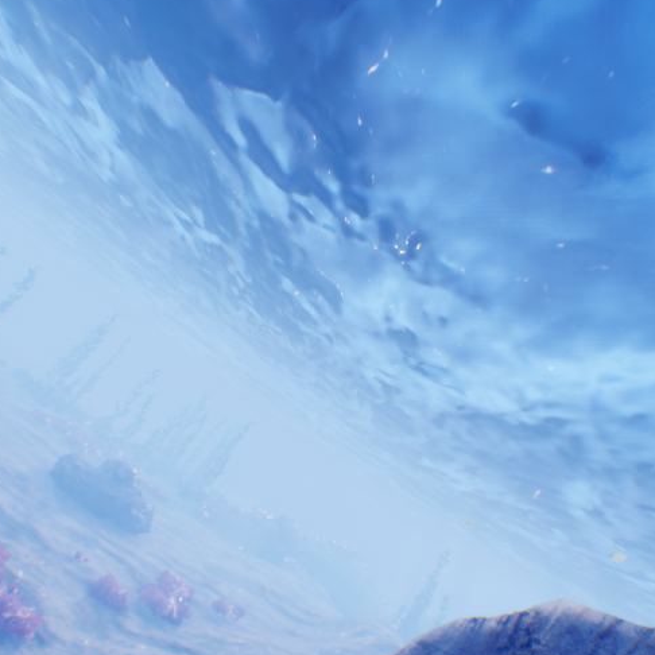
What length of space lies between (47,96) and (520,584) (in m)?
64.4

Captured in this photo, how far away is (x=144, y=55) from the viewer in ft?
42.0

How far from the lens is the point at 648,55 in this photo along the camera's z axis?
19.3 feet

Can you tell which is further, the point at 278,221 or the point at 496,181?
the point at 278,221

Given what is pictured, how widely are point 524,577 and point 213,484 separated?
40.2 meters

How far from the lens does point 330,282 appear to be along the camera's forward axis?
16.8 m

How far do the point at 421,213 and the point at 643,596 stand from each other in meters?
28.9

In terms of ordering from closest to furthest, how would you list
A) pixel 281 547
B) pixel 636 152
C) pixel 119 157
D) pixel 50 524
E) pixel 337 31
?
1. pixel 636 152
2. pixel 337 31
3. pixel 50 524
4. pixel 119 157
5. pixel 281 547

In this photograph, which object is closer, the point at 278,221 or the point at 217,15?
the point at 217,15

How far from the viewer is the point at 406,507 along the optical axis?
5822 cm

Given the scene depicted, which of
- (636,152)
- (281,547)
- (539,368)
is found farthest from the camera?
(281,547)

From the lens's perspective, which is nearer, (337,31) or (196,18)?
(337,31)

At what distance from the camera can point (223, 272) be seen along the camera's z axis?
2398 cm

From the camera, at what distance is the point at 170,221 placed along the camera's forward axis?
74.0 feet

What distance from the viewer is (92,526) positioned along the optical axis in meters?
16.8

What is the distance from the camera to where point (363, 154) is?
1046 centimetres

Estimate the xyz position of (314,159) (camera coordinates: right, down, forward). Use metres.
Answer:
(-0.31, -4.29, 11.71)

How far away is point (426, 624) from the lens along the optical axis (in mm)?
37812

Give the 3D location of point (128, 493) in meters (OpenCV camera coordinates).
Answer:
(-8.96, 7.59, 19.01)

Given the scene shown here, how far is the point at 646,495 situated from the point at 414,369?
9479 millimetres

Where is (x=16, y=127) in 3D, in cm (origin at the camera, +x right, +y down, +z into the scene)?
(-1734, -1101, 2570)

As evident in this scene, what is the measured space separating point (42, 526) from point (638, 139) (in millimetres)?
18617

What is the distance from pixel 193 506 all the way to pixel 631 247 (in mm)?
32466
